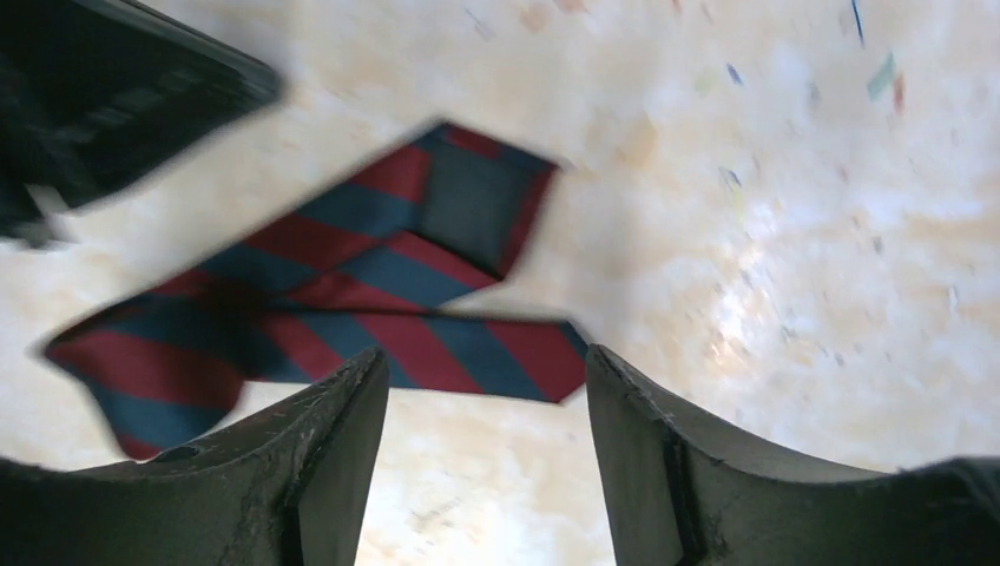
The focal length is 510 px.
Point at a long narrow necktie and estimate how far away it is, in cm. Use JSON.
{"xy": [331, 285], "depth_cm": 22.0}
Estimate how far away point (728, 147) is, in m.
0.177
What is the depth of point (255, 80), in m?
0.192
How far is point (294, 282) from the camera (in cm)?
22.5
